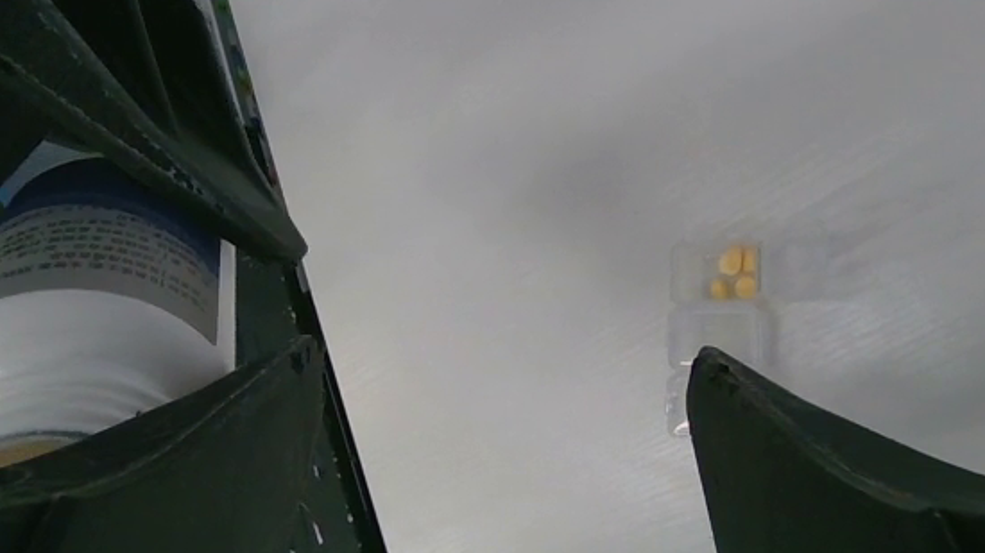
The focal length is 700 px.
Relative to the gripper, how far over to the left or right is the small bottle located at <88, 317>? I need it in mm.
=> From here, 68 mm to the left.
